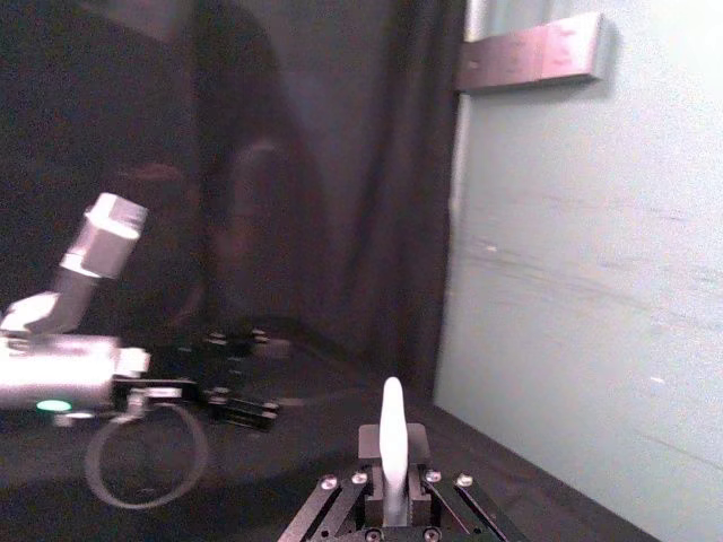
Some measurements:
[request] Is the spot at column 616, row 262 more remote from the camera than the spot at column 264, row 147? Answer yes or no.
[reply] No
[request] Find the depth of the spot at column 194, row 288. I need it in m.
[reply] Roughly 0.843 metres
[request] I want to know how far the spot at column 32, row 254 is from the camera. I need it in m.
[reply] Roughly 0.710 metres
[request] i need the depth for the spot at column 593, row 321
I need it in m.
[reply] Roughly 0.728 metres
